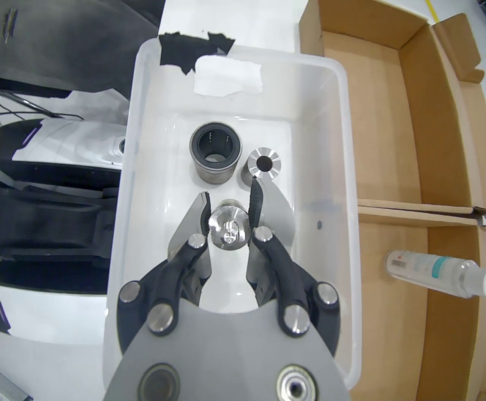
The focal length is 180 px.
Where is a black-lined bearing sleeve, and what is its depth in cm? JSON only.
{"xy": [214, 151], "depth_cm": 23.4}
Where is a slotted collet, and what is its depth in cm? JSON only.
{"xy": [262, 163], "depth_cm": 20.6}
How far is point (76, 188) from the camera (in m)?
0.559
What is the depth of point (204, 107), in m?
0.246
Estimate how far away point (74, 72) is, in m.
0.348
